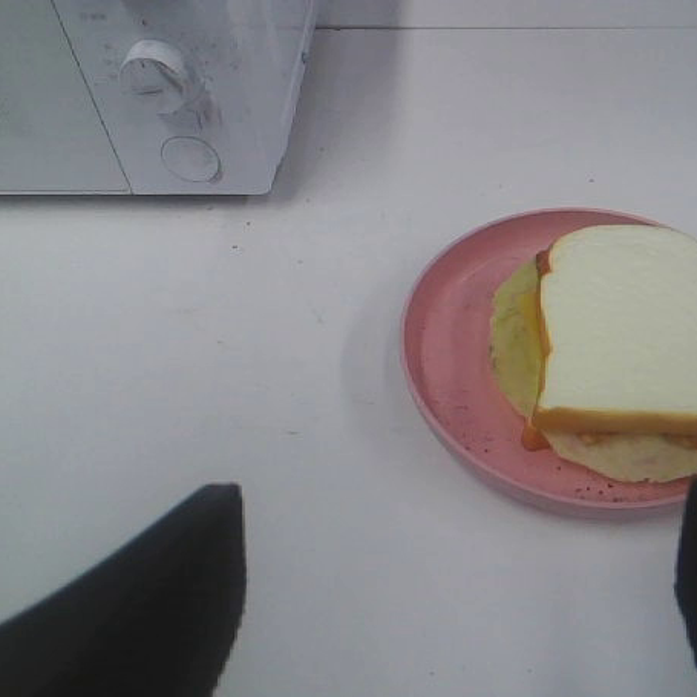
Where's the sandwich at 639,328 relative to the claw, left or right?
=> Right for the sandwich at 639,328.
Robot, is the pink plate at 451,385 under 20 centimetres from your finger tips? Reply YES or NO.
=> NO
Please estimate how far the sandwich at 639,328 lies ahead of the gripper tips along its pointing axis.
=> Still 26.5 centimetres.
